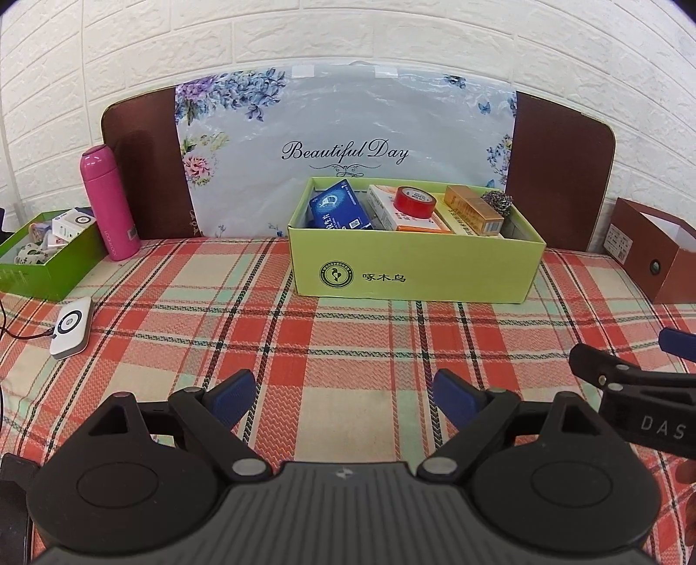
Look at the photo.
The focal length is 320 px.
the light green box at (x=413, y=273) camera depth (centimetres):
33.6
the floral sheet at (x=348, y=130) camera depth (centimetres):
39.0
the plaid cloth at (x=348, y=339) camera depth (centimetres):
31.7
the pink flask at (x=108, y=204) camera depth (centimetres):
39.5
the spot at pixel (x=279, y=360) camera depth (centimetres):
29.8
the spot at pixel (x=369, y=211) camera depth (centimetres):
38.0
